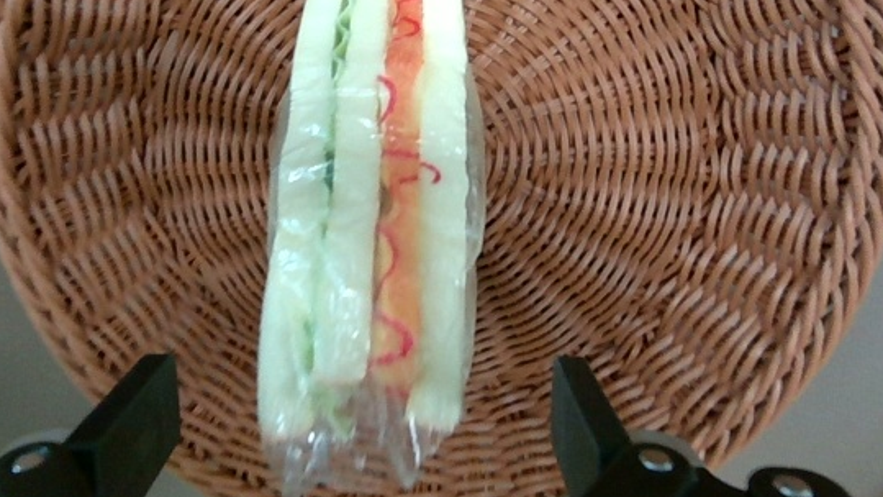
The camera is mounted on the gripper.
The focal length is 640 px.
Horizontal move in the image needed to bring the basket near <675, 89> to the sandwich: left.
the depth move for the basket near <675, 89> to reach the sandwich, relative to the camera, is closer
Sliding the sandwich over to the basket near <675, 89> would move it in the image in this vertical direction: up.
